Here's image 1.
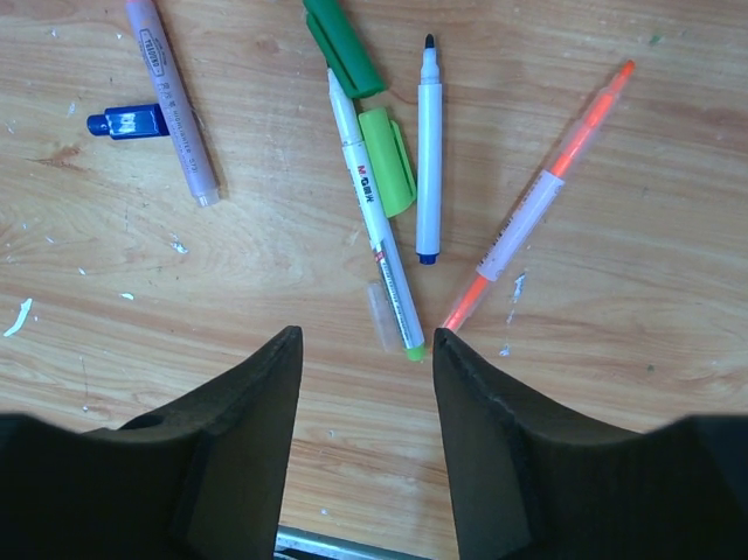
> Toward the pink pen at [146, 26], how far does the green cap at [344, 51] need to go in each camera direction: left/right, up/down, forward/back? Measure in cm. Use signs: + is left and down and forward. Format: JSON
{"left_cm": 7.6, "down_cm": -1.4, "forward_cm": 0.7}
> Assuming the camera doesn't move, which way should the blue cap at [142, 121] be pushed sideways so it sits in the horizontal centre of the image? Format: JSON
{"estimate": "right"}
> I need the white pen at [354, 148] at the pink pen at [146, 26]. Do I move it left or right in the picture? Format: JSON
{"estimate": "left"}
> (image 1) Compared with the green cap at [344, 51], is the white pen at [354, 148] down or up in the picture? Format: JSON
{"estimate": "down"}
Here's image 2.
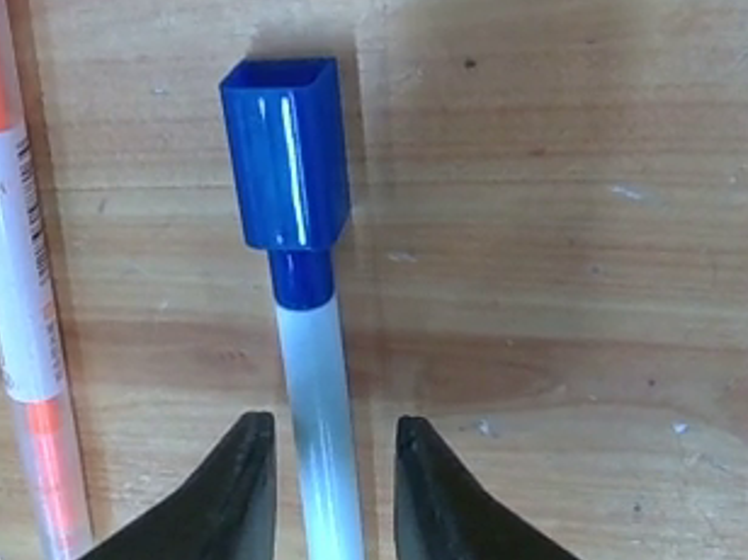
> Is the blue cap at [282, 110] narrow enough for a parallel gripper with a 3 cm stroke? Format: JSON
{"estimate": true}
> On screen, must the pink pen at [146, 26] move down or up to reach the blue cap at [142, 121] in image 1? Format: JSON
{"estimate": "down"}
